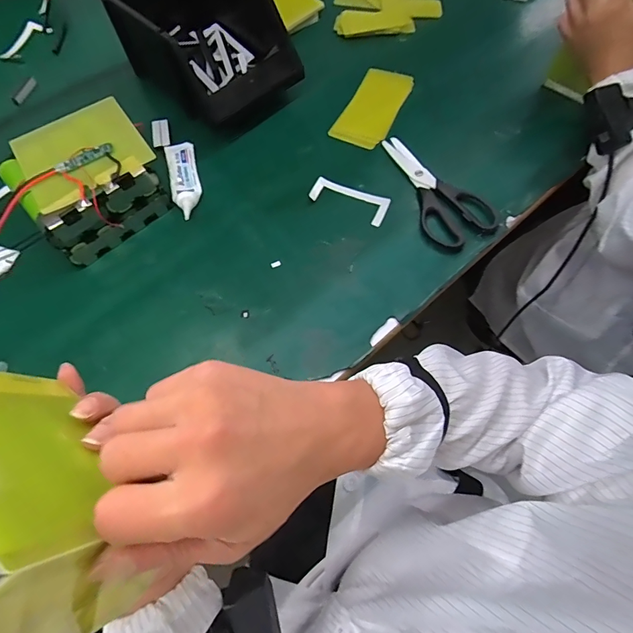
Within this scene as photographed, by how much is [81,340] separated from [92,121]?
266 millimetres

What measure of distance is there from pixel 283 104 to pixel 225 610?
0.598m

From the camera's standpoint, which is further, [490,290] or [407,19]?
[490,290]

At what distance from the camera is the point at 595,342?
0.635 meters

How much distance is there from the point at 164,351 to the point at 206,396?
274 millimetres

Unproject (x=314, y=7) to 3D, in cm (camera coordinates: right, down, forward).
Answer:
(-0.3, -48.7, 63.2)

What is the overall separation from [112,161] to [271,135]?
21.3 cm

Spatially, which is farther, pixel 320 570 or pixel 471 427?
pixel 320 570

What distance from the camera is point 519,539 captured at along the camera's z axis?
0.876ft

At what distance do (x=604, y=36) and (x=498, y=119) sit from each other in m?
0.143

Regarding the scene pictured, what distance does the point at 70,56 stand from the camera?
0.646 metres

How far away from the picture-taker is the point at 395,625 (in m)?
0.287

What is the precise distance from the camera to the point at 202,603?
0.917 feet

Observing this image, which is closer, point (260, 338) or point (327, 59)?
point (260, 338)

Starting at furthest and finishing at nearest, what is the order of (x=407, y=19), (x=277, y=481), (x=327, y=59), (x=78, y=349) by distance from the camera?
(x=327, y=59) → (x=407, y=19) → (x=78, y=349) → (x=277, y=481)

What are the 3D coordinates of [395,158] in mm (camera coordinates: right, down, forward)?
(103, -206, 523)

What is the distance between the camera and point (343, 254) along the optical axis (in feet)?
1.548

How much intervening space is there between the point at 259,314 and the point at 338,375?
0.366 ft

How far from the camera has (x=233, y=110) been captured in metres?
0.528

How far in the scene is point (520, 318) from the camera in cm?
71.8

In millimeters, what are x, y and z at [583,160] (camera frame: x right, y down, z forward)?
(334, -195, 503)

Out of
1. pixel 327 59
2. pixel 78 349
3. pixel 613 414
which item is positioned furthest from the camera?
pixel 327 59

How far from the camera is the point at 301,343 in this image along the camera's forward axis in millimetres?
428
